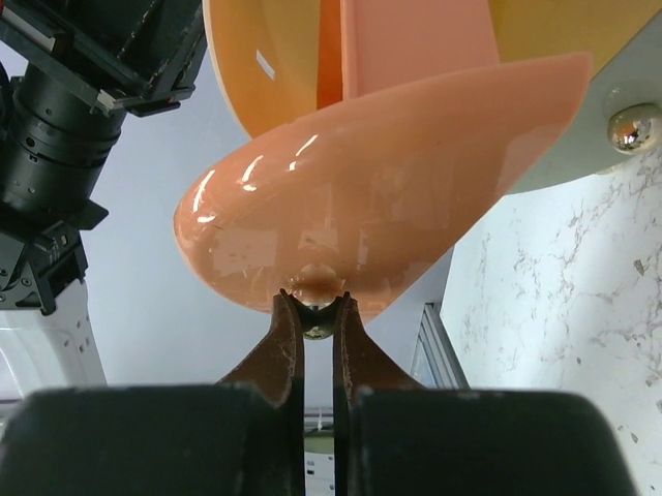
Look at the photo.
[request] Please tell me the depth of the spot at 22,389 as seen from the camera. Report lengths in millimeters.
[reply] Estimated at 330 millimeters.
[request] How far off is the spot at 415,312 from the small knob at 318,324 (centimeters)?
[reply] Around 64.4 centimeters.
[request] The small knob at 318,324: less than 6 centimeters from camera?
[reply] No.
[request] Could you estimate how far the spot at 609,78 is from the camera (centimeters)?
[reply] Depth: 16.4 centimeters.
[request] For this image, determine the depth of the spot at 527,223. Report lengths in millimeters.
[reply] Roughly 389 millimeters from the viewpoint.
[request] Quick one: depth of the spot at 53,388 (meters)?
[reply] I'd estimate 0.333 meters.
